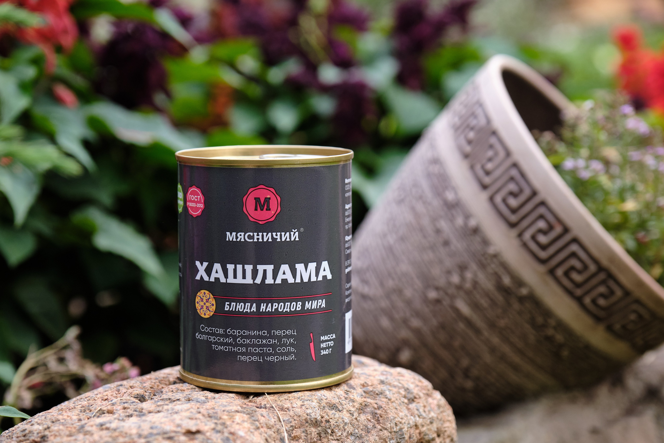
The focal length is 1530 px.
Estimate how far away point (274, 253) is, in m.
0.63
